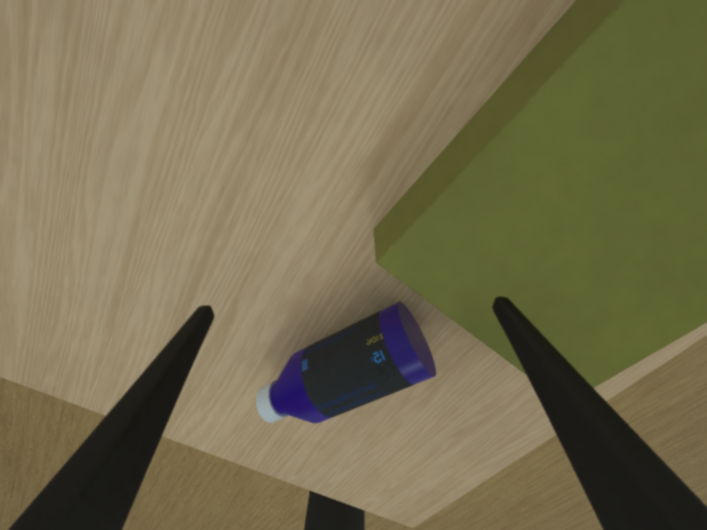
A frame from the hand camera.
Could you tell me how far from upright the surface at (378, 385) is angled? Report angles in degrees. approximately 90°
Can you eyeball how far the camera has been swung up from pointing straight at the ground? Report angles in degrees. approximately 27°
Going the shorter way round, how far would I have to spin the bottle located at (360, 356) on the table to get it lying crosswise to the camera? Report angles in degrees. approximately 33°
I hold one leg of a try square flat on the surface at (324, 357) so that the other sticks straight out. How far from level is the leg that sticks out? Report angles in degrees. approximately 22°
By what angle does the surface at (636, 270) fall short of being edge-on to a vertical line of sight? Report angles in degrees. approximately 90°
